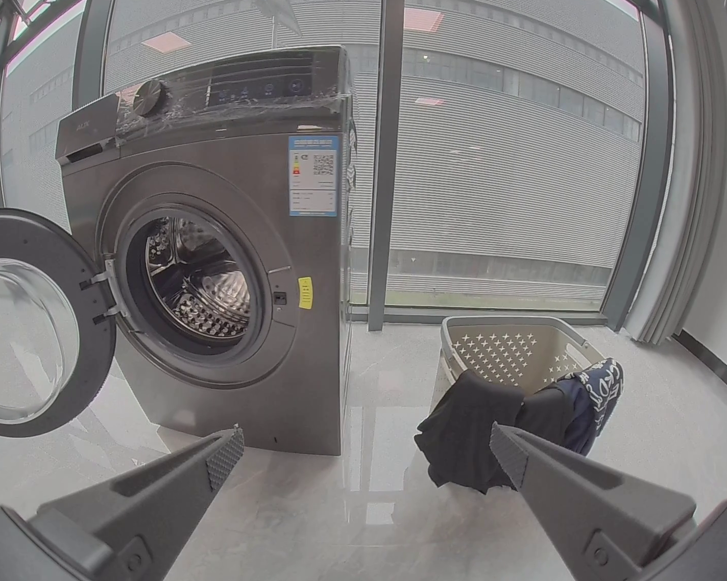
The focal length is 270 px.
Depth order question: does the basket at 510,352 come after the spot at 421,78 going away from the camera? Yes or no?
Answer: no
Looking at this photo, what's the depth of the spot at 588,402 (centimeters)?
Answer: Somewhere near 39 cm.
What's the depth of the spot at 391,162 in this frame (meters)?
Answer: Roughly 0.91 m.
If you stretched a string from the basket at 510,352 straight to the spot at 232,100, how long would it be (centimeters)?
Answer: About 82 cm, straight-line.
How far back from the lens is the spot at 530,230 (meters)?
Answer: I'd say 1.16 m.
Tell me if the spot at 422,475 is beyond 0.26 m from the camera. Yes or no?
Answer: yes
